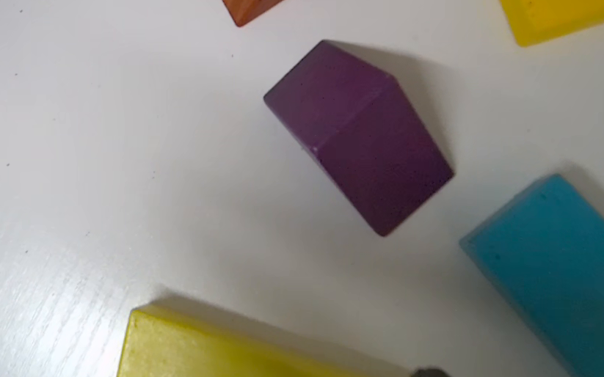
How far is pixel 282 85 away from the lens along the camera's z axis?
0.552 ft

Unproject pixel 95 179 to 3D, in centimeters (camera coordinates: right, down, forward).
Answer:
(-7.7, -0.3, 17.5)

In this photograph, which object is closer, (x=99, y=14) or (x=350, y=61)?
(x=350, y=61)

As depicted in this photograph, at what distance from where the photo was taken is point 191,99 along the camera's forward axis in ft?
0.575

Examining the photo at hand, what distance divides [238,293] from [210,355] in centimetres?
2.2

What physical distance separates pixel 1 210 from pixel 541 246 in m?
0.179

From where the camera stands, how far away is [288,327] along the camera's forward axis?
16.8cm

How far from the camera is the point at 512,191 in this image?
0.551 ft

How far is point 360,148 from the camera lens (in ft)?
0.484

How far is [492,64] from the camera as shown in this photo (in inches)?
6.71

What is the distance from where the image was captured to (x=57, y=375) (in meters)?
0.169

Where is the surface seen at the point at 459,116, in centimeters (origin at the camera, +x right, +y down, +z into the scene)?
(4.7, -2.2, 17.0)

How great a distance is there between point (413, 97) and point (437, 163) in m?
0.023

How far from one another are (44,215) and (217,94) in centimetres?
7.9

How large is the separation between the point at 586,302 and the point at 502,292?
0.061ft

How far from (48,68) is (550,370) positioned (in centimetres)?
19.1

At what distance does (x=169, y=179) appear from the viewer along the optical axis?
173 millimetres

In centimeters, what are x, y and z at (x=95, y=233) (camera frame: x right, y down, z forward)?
(-7.6, 1.6, 17.3)

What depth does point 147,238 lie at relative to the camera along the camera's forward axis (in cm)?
17.2
